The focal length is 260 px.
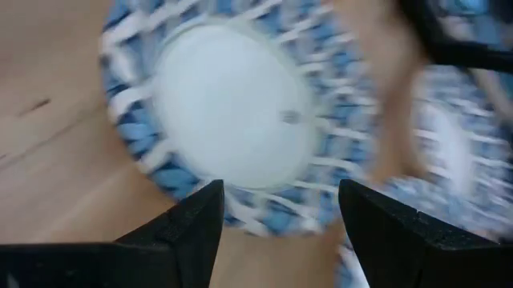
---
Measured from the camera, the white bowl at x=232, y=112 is 7.5 in away.
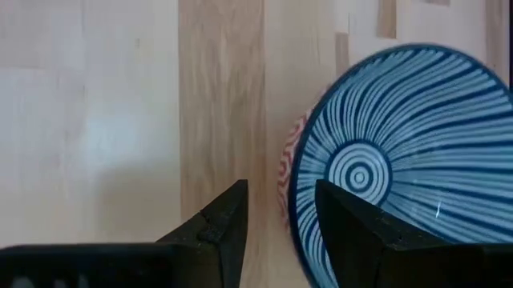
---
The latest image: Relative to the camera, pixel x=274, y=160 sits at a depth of 6.0 in.
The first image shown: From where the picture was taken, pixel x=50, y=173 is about 5.1 in away.
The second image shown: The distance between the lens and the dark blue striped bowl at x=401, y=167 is 5.8 in.
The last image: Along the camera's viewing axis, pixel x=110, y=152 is 5.2 in out.
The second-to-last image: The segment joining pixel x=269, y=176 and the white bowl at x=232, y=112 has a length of 2.1 in.
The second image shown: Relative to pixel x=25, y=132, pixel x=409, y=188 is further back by 0.9 in.
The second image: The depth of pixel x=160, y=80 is 5.4 in.
